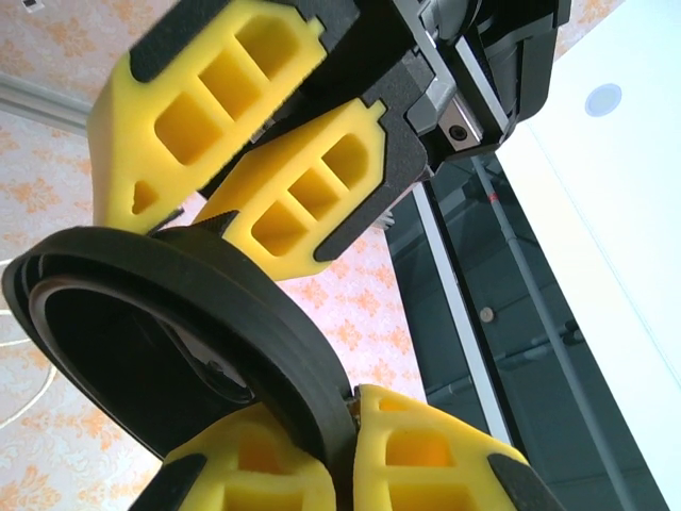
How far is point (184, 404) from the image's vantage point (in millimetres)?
112

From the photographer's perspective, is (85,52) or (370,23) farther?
(85,52)

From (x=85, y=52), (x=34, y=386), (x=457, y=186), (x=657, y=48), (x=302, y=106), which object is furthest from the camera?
(x=457, y=186)

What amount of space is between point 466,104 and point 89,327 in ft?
0.368

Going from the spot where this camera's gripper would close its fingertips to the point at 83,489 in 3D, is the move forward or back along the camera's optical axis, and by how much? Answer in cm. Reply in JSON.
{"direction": "forward", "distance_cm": 33.0}

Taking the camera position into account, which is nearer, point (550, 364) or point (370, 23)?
point (370, 23)

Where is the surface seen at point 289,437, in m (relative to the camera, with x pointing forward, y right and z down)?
(0.069, -0.009, 0.031)

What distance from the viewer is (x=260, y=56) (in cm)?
8.6

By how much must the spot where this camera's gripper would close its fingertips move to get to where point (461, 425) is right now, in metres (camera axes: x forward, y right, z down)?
(-0.022, 0.020, -0.005)

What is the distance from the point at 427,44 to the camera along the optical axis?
96 millimetres

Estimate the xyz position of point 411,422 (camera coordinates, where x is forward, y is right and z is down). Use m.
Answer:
(0.073, 0.012, 0.030)

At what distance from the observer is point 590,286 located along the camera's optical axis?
1.433 metres

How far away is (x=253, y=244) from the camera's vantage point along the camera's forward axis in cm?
9.0

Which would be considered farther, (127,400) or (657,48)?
(657,48)

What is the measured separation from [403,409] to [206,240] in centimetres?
4.8

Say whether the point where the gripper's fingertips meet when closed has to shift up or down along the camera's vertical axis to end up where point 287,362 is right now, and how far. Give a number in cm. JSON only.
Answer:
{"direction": "up", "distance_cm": 1.9}

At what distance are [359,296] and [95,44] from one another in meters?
0.577

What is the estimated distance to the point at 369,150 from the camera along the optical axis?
0.095m

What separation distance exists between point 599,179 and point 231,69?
157.6cm

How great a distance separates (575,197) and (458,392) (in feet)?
4.033

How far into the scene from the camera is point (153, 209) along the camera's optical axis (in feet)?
0.260

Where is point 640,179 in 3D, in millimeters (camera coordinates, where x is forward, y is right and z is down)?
(1291, 925, -228)

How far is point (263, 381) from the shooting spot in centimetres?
6.1

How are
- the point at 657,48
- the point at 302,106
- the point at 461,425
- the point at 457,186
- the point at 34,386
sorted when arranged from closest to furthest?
the point at 461,425 < the point at 302,106 < the point at 34,386 < the point at 657,48 < the point at 457,186

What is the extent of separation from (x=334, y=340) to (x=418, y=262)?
1.927m

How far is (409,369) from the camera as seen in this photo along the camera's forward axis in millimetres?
794

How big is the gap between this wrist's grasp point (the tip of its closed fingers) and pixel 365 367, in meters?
0.659
